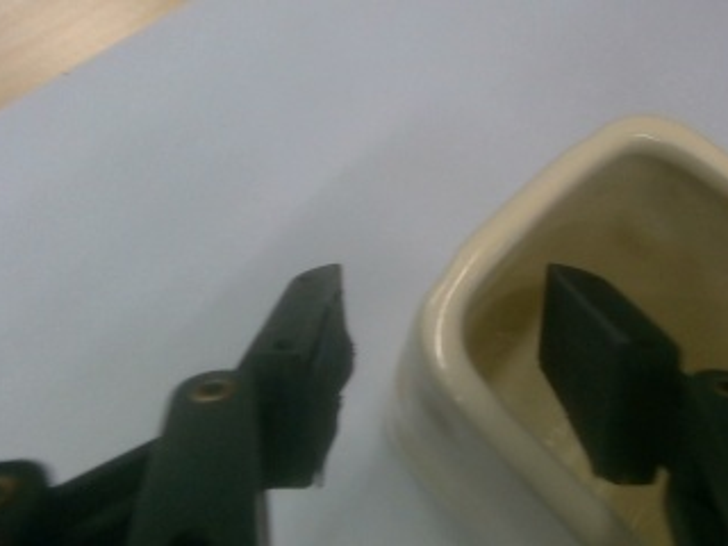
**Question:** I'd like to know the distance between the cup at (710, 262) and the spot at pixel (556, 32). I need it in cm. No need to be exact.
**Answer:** 20 cm

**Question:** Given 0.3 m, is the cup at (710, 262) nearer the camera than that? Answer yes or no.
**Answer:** yes

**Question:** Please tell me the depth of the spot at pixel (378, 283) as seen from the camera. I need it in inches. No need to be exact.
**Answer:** 8 in

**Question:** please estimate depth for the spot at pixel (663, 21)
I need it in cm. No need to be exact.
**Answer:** 27 cm

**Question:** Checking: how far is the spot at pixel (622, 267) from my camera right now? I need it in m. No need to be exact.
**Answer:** 0.13 m

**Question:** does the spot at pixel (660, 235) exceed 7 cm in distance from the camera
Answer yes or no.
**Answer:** yes

